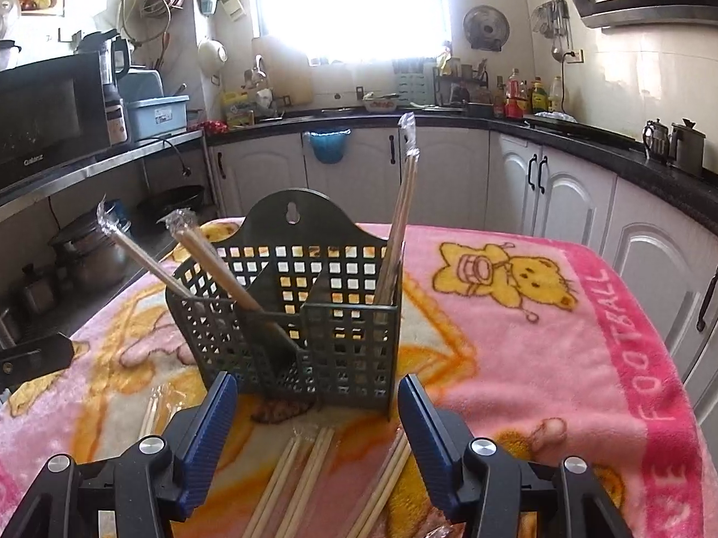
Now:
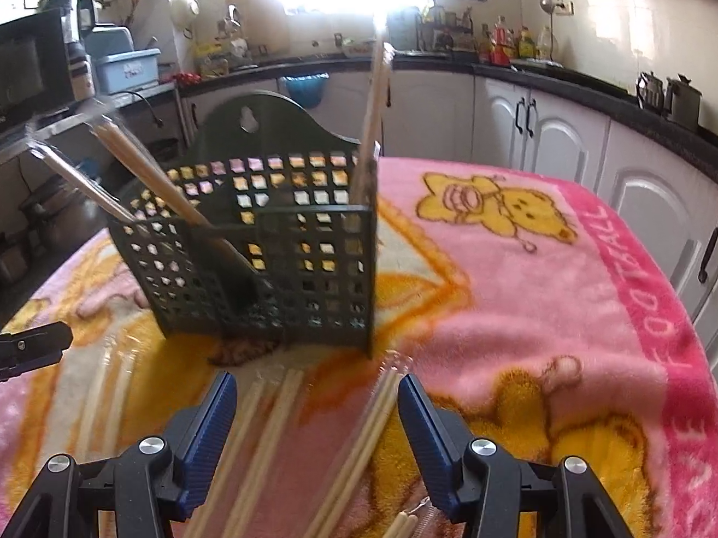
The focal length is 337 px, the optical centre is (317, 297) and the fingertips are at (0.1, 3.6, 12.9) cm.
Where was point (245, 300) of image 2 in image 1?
[284, 366]
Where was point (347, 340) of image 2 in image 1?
[370, 405]
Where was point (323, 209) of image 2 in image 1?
[357, 307]
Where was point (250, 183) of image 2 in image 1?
[291, 267]
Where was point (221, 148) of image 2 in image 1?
[265, 232]
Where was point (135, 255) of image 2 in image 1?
[189, 325]
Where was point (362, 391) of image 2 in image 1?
[382, 448]
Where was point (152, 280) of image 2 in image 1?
[202, 346]
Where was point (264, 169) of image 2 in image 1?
[304, 256]
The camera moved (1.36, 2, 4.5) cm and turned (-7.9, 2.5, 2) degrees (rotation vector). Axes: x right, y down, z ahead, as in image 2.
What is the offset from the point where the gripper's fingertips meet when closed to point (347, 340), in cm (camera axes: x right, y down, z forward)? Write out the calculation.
Same point in image 1: (370, 405)
Lens distortion: too large to triangulate
Depth ≈ 22.5 cm
Right of the camera = (x − centre x) × depth / focal length = (347 − 317) × 22.5 / 337 = 2.0 cm
Down from the camera = (y − centre y) × depth / focal length = (340 − 297) × 22.5 / 337 = 2.9 cm
From the fingertips = (right, down, depth) − fingertips = (2.0, 2.9, 22.5) − (0.1, 3.6, 12.9) = (1.9, -0.7, 9.6) cm
Between the fingers? no
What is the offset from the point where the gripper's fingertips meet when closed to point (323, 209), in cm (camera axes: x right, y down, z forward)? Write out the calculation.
Same point in image 1: (357, 307)
Lens distortion: small
Corrected for the turn = (357, 307) rotated by (7.9, -2.5, -2) degrees = (342, 259)
Shift in y = 259 − 209 = 50 px
Pixels from centre = 259 − 297 = -38 px
Depth = (focal length × move down − pixels from centre × move ahead) / shift = (337 × 2 − (-38) × 4.5) / 50 = (674 − (-171)) / 50 = 845 / 50 = 16.9 cm
Right of the camera = (x − centre x) × depth / focal length = (323 − 317) × 16.9 / 337 = 0.3 cm
Down from the camera = (y − centre y) × depth / focal length = (209 − 297) × 16.9 / 337 = -4.4 cm
From the fingertips = (right, down, depth) − fingertips = (0.3, -4.4, 16.9) − (0.1, 3.6, 12.9) = (0.2, -8.0, 4.0) cm
Between the fingers? no
